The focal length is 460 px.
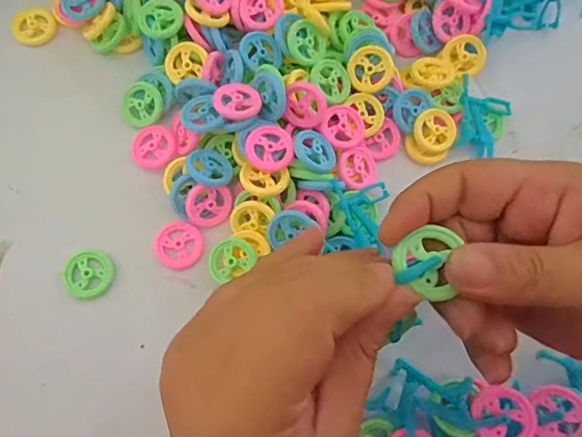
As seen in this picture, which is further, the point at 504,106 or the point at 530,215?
the point at 504,106

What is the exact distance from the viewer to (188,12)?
298mm

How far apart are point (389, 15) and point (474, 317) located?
0.250 metres

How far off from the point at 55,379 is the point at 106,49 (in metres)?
0.221

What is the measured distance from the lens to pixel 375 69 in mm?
305

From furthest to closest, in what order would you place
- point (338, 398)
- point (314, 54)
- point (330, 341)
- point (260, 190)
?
1. point (314, 54)
2. point (260, 190)
3. point (338, 398)
4. point (330, 341)

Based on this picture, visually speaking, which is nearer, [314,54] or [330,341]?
[330,341]

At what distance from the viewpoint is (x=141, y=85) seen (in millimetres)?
299

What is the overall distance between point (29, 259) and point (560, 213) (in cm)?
28.6

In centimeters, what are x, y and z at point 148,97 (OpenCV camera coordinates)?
(-9.5, -8.1, 30.0)

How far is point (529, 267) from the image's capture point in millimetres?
165

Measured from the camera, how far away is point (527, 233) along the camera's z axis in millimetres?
185

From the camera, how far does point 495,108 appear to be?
0.328 m

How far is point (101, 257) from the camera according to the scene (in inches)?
10.81

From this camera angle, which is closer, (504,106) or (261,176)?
(261,176)

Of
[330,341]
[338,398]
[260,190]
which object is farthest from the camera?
[260,190]

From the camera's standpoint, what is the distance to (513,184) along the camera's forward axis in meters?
0.181

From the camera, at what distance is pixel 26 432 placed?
0.255 metres

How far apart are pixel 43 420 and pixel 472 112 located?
335 millimetres

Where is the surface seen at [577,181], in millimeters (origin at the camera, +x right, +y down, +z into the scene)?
(108, -14, 177)

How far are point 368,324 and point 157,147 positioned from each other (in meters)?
0.194

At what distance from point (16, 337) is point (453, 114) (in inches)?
12.47

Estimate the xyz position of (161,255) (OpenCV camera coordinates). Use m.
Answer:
(-0.081, 0.023, 0.282)
